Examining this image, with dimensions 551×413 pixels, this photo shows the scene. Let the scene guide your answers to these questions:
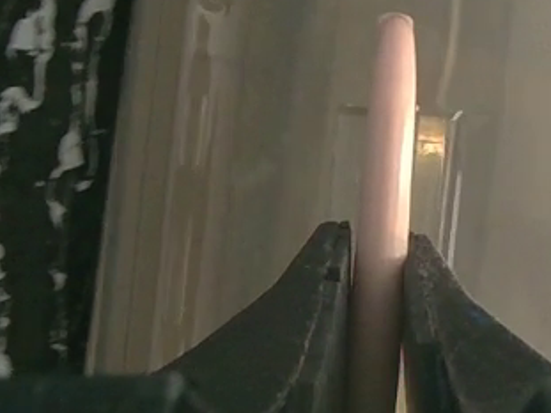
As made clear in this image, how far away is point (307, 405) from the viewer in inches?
2.98

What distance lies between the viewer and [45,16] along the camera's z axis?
0.36 m

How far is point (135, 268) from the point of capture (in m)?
0.42

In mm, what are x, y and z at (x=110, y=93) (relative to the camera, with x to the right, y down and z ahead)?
(-82, -58, 403)

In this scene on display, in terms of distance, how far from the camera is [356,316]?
0.13 m

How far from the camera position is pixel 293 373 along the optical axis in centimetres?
8.0

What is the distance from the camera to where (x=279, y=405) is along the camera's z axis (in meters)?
0.07

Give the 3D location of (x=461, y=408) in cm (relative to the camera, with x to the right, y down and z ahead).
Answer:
(1.6, 1.7, 6.3)

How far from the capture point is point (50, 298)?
0.39 metres

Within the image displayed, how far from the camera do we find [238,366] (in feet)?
0.27

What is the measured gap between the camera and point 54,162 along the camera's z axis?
0.38 meters
